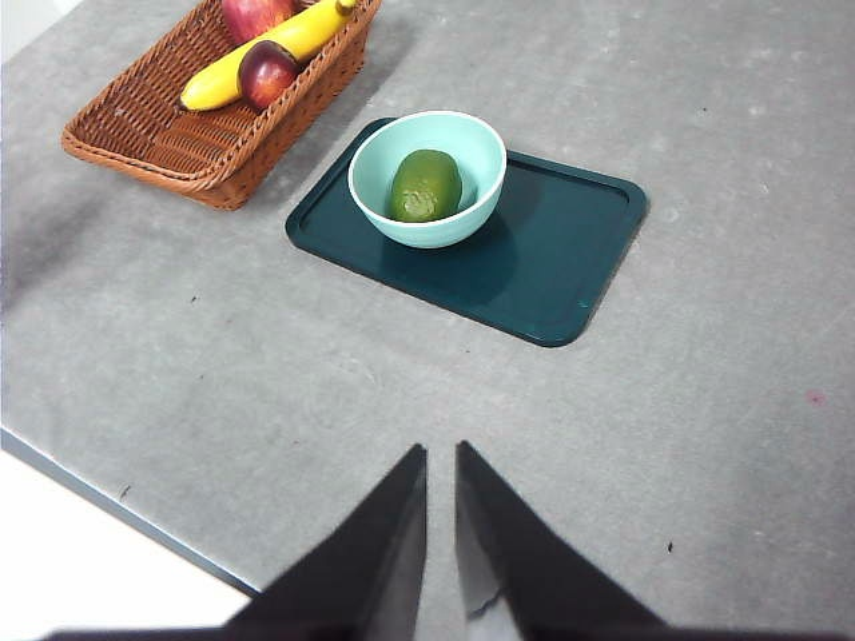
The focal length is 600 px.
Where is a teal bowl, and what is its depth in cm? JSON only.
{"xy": [488, 166], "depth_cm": 46.0}
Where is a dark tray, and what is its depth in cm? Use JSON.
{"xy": [561, 255], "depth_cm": 45.4}
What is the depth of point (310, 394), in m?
0.425
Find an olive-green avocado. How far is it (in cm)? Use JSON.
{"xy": [425, 184], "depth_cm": 45.0}
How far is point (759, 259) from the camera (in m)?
0.431
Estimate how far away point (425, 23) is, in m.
0.652
